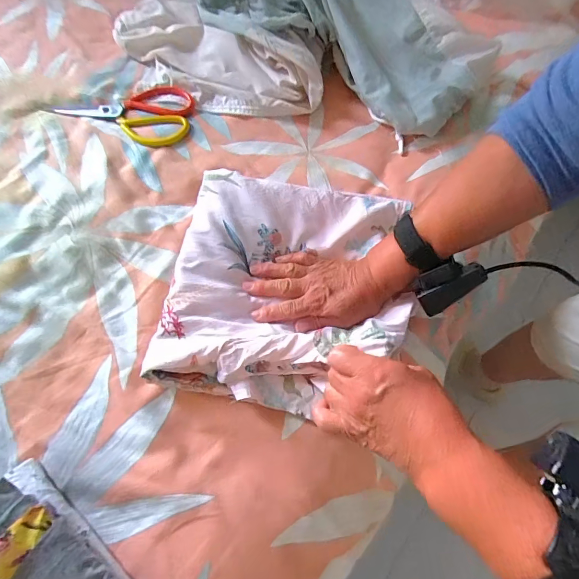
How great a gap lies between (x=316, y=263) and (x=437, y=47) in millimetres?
399

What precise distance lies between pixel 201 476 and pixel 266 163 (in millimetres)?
404

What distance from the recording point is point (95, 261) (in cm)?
45.0

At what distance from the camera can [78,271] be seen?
0.445 metres

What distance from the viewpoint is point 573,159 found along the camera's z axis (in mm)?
273

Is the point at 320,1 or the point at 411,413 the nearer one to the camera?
the point at 411,413

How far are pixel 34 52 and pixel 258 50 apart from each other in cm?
38.6

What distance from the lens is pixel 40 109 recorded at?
1.855 feet

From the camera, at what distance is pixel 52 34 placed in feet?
2.033

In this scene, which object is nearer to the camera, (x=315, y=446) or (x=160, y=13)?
(x=315, y=446)

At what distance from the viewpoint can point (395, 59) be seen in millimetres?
549

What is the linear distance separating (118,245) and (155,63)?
328 millimetres

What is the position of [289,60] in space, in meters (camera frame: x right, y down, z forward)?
(0.000, -0.324, 0.522)

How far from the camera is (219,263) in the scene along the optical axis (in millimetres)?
446

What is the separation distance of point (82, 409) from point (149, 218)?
23.8cm

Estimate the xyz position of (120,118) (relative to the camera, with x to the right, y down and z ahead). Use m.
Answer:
(-0.252, -0.255, 0.550)

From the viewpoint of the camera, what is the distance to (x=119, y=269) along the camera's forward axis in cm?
45.4

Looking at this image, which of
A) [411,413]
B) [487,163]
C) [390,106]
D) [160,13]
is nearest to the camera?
[411,413]

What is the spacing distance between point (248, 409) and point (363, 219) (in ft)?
0.878

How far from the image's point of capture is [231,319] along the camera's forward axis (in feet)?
1.405

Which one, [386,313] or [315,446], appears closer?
[315,446]

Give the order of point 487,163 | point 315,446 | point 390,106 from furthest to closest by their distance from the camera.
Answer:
point 390,106, point 315,446, point 487,163

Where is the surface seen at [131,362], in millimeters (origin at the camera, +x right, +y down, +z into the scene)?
(-171, 79, 400)
